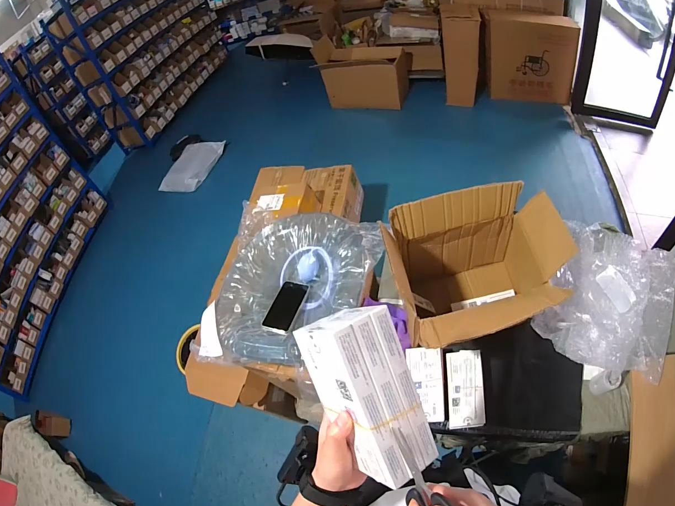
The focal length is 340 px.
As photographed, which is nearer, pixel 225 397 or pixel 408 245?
pixel 408 245

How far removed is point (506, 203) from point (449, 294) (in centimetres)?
26.1

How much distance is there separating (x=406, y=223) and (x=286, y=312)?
0.360m

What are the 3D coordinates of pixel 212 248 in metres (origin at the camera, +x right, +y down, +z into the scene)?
(-0.811, -0.030, 2.126)

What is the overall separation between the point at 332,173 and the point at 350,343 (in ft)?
4.375

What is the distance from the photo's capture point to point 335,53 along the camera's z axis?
2.417 m

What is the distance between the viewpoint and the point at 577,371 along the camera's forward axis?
59.6cm

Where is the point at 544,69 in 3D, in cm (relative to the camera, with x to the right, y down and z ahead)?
(153.1, -137.7, 193.3)

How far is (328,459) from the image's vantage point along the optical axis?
0.898ft

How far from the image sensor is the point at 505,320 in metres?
0.485

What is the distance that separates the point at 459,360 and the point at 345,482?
0.432m

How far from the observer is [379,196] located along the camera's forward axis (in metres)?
2.102

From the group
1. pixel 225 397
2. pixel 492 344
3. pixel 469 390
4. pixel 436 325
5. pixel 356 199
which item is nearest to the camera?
pixel 436 325

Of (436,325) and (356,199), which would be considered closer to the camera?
(436,325)

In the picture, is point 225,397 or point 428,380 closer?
point 428,380

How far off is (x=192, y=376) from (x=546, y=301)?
1.022 m

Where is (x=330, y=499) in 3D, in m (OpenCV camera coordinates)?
(-0.010, 0.257, 0.288)

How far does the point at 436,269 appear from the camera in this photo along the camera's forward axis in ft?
2.540

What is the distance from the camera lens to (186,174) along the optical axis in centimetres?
234.2

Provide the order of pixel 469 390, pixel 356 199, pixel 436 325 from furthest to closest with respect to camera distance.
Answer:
pixel 356 199
pixel 469 390
pixel 436 325

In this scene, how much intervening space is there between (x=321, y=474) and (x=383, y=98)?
245.2 cm

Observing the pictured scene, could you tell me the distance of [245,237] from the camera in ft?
2.852

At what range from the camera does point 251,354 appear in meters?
0.672
